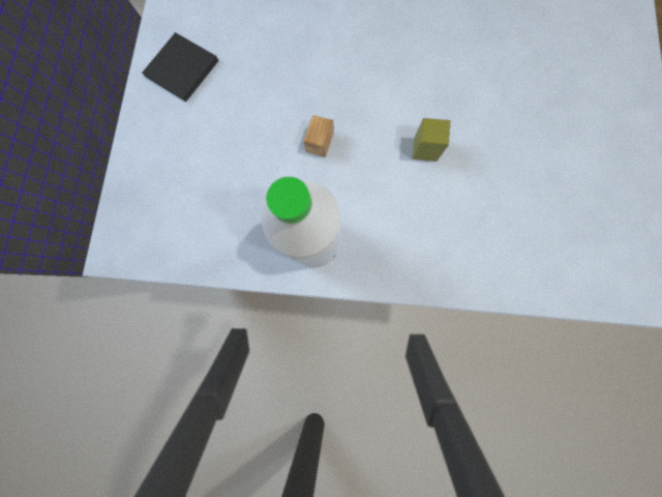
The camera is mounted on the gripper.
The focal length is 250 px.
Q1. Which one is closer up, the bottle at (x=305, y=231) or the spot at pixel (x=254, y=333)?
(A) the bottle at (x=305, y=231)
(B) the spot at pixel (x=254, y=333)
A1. (A)

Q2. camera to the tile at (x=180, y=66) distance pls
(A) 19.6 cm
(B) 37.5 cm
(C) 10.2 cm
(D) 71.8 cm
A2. (B)

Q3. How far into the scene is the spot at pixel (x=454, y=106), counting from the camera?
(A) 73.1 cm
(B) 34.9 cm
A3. (B)

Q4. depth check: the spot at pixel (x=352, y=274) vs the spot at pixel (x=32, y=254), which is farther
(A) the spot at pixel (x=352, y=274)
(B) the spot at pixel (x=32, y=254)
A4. (B)

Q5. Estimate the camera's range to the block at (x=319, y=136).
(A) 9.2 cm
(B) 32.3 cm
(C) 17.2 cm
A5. (B)

